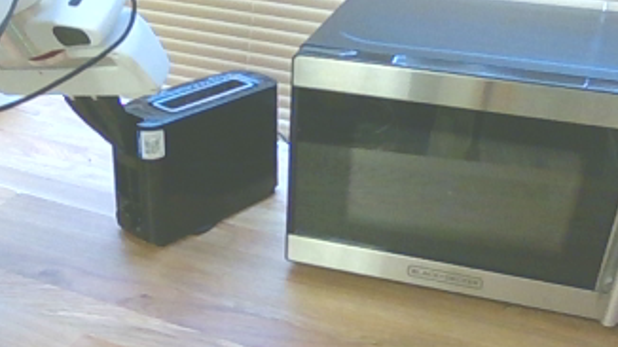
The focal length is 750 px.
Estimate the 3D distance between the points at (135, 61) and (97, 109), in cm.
11.8
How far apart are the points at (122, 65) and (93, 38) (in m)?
0.05
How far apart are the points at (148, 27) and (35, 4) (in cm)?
10.0
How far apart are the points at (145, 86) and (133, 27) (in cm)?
5.7
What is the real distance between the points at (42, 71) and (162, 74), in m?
0.12
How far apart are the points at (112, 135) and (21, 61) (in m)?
0.12
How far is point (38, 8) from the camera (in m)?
0.63
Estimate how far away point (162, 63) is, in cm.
68.7
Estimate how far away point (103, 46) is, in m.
0.65
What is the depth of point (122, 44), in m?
0.65
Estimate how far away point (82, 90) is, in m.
0.73
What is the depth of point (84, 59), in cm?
69.1
